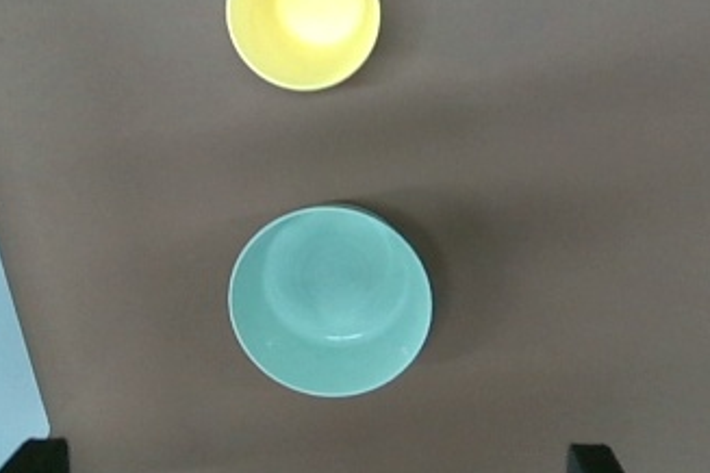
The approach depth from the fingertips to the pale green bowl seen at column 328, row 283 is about 36.9 cm.
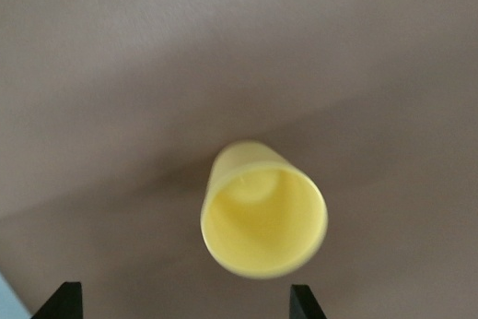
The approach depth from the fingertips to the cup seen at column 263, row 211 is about 12.8 cm.
